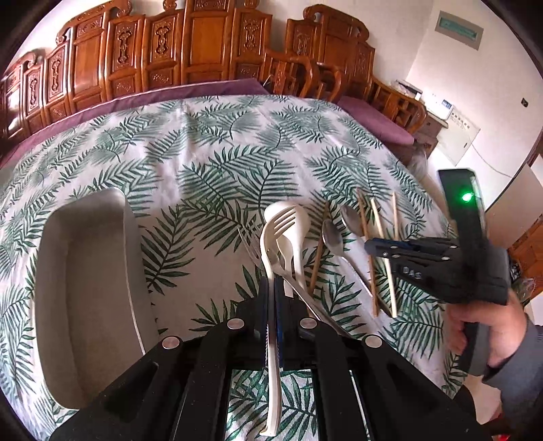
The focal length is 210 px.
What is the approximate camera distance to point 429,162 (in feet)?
4.414

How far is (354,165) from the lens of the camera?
1.210 ft

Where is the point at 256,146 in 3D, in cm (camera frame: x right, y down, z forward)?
(-2.5, -14.7, 34.3)

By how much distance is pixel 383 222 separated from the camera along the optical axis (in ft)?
0.962

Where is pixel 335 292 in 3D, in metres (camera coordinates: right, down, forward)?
(0.069, 0.066, 0.210)

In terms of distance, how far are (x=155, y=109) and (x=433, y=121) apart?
1679 mm

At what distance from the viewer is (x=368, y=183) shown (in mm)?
347

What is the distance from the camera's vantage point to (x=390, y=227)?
28.8cm

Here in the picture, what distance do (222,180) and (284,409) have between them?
0.921ft

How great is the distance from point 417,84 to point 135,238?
218.9 cm

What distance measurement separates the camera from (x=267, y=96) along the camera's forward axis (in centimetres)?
50.5

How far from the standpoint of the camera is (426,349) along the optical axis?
178 millimetres

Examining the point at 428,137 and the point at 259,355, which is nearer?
the point at 259,355

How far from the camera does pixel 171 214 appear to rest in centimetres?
23.1

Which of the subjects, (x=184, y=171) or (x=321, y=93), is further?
(x=321, y=93)

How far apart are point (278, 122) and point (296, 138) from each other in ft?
0.239

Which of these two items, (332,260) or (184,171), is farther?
(184,171)

